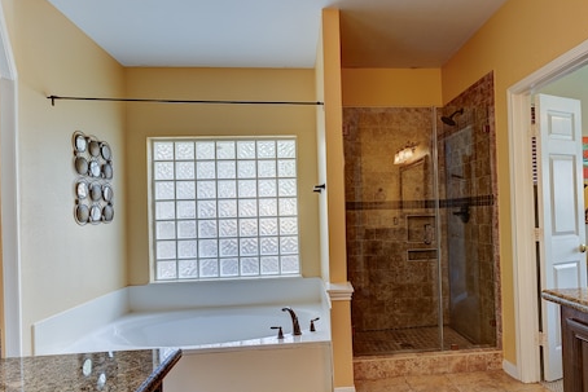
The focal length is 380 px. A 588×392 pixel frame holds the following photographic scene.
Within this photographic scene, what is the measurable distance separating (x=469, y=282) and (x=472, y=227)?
518 millimetres

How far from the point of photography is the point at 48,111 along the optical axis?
2772 mm

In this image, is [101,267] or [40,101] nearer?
[40,101]

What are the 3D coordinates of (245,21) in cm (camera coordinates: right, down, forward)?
(-35, -131, 298)

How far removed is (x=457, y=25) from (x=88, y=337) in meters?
3.71

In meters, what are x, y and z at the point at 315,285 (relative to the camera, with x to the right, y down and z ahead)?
(0.22, 0.88, 3.72)

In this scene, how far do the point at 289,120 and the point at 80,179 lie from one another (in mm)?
1860

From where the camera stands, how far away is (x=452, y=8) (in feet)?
8.82

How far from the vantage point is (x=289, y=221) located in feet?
12.7

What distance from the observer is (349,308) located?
254 centimetres

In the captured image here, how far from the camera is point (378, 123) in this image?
12.1 ft

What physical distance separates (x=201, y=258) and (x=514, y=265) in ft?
9.20

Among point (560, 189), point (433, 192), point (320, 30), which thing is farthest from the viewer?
point (433, 192)

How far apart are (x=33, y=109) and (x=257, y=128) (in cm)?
180

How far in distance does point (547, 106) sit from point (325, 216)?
1.74 m

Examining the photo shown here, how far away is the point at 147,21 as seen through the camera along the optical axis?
3007mm

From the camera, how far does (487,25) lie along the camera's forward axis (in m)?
2.86

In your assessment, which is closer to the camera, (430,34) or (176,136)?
(430,34)

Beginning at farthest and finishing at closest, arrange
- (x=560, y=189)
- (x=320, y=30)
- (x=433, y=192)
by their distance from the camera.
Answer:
1. (x=433, y=192)
2. (x=320, y=30)
3. (x=560, y=189)

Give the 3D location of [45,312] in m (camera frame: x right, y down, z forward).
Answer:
(-1.59, 0.76, 2.63)

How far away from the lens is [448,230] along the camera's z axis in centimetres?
356

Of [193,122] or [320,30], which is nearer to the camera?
[320,30]

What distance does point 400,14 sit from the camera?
2.79 meters
